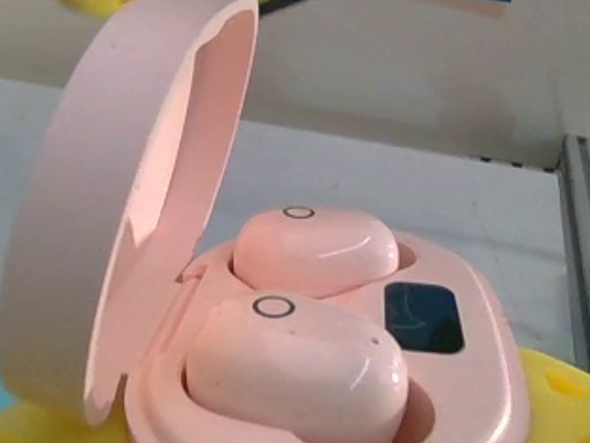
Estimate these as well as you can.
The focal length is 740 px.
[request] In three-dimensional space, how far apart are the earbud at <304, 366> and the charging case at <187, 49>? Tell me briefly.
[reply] ~1.1 inches
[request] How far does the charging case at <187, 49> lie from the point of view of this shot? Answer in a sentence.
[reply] It's about 2.4 inches away.
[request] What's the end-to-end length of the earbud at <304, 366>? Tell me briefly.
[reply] About 0.8 inches, I think.
